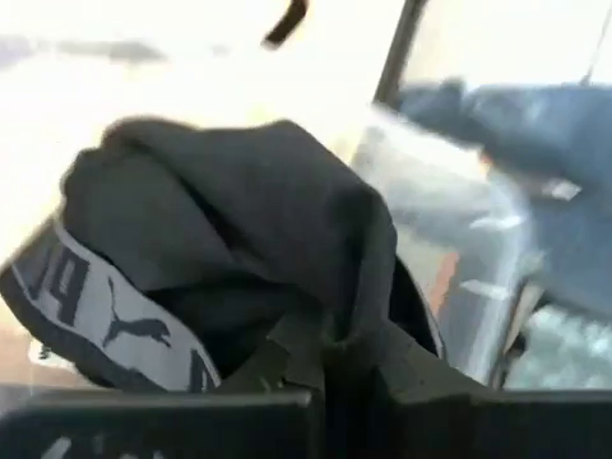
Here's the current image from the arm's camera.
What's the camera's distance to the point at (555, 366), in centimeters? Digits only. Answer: 141.2
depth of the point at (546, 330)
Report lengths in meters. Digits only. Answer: 1.430
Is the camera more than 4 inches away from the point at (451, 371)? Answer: Nope
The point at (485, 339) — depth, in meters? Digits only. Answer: 0.197
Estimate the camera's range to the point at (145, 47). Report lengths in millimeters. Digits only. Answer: 249
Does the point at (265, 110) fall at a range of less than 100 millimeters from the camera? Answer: Nope
